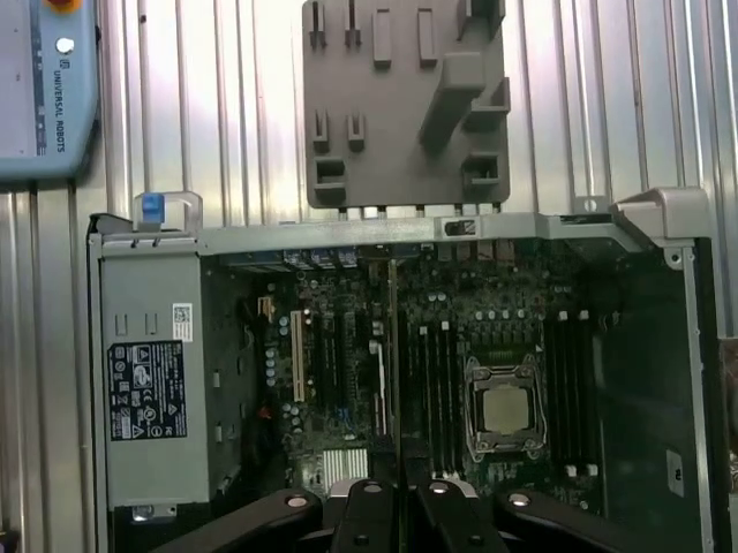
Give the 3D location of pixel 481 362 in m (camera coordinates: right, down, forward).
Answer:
(0.112, 0.077, 0.446)

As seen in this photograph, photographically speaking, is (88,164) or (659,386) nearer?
(659,386)

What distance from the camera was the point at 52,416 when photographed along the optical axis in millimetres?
453

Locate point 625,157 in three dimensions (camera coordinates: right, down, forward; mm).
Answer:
(271, -132, 474)

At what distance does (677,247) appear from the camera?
30.5 cm

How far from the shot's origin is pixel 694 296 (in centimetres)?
30.1

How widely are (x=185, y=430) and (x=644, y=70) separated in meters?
0.553

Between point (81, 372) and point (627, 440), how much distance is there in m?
0.523

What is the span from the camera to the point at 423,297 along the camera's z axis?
1.472ft

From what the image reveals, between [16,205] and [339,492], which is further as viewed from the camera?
[16,205]

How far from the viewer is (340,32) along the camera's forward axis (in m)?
0.468

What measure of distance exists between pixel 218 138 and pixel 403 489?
1.403ft

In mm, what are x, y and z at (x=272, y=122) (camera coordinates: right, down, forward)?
(-98, -166, 471)

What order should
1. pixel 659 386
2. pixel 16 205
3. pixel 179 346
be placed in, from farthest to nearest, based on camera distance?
pixel 16 205
pixel 659 386
pixel 179 346

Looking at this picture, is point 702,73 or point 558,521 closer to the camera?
point 558,521

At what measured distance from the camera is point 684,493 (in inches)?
12.92

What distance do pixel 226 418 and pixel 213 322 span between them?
0.077 m

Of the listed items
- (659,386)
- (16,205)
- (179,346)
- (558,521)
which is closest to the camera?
(558,521)

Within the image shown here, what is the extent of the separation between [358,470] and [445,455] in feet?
0.282

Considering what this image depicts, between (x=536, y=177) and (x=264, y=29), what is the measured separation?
0.325m

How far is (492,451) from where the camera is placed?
0.441m

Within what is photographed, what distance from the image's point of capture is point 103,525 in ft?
0.960

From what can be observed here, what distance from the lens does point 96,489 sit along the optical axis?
29.6 centimetres
